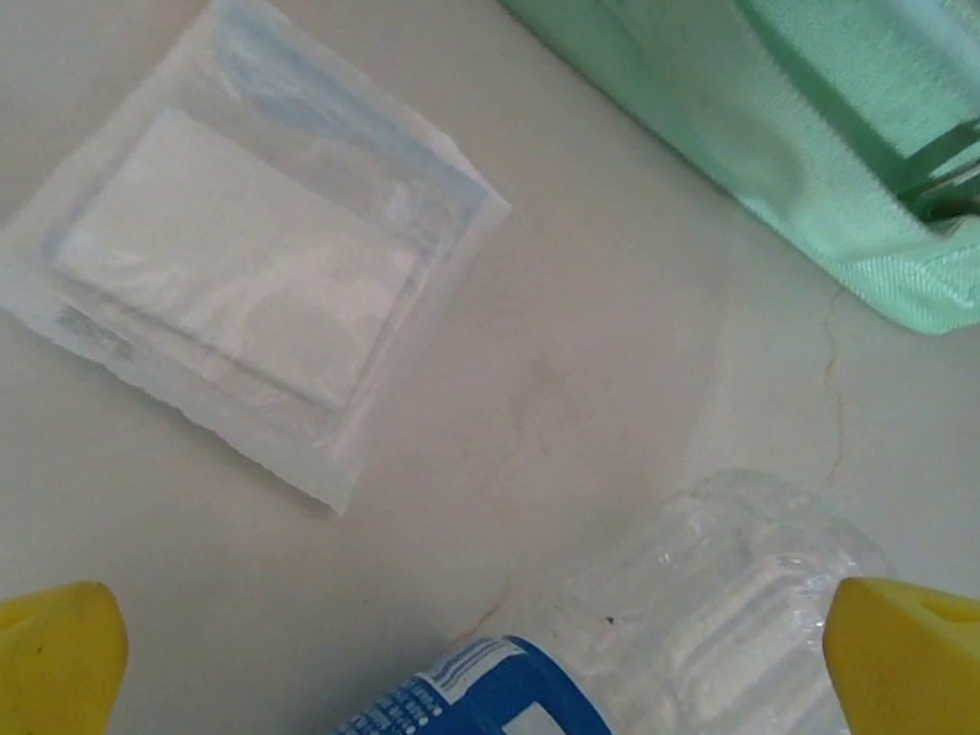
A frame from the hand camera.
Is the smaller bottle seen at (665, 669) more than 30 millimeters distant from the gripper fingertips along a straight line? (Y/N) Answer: Y
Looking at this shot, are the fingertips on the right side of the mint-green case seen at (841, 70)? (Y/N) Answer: N
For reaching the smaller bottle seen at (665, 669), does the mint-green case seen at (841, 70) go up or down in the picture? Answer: down
